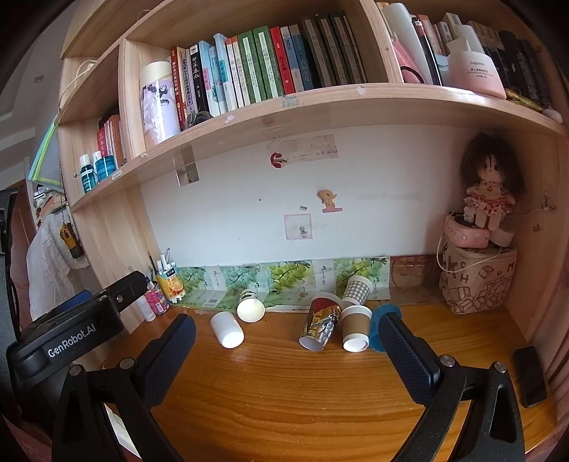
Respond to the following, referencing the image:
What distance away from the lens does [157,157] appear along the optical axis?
0.865 ft

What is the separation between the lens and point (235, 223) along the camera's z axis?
0.62m

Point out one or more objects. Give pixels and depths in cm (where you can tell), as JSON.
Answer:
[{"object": "phone", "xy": [530, 375]}, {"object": "plain cup", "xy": [226, 329], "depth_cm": 48.1}, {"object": "doll", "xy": [487, 199]}, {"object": "printed cup", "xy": [318, 328], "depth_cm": 42.8}, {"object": "sleeved cup", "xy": [356, 328], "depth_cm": 41.0}, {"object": "checked cup", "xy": [357, 289], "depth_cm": 51.9}]

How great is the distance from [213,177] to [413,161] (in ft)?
1.74

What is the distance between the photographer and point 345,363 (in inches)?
15.56

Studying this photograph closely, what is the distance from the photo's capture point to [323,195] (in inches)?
20.26

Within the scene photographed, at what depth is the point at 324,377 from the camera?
1.225ft

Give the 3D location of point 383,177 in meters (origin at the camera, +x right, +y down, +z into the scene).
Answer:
(0.228, -0.176, 0.467)

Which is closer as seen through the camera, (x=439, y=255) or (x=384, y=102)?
(x=384, y=102)

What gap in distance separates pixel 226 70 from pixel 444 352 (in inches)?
27.82

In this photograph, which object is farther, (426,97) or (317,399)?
(317,399)

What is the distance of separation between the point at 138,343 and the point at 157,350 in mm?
660

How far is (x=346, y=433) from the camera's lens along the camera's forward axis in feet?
0.83

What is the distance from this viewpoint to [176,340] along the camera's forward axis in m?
0.09

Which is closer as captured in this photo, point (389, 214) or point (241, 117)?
point (241, 117)

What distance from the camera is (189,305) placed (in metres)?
0.69

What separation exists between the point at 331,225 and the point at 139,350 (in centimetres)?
66.5

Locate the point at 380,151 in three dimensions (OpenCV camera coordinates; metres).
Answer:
(0.215, -0.233, 0.442)
